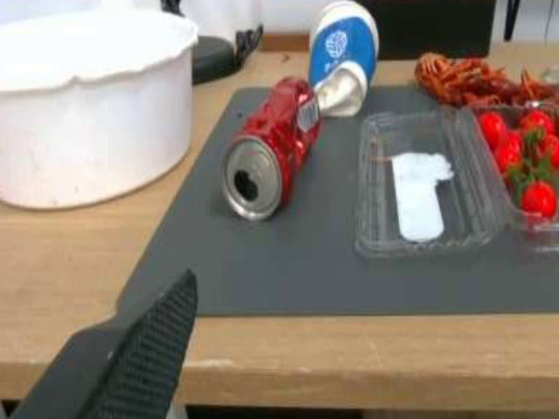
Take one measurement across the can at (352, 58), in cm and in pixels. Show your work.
Actual span: about 8.3 cm
Edge pixels: (310, 58), (376, 58)
Span in pixels = 376 - 310 = 66 px
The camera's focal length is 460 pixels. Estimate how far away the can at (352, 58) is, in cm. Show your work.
Distance = focal length * actual span / span in pixels = 460 * 8.3 / 66 = 57.8 cm
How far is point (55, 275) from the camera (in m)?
0.334
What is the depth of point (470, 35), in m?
0.732
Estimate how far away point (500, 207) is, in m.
0.332
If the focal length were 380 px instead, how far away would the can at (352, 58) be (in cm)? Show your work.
Distance = focal length * actual span / span in pixels = 380 * 8.3 / 66 = 47.8 cm
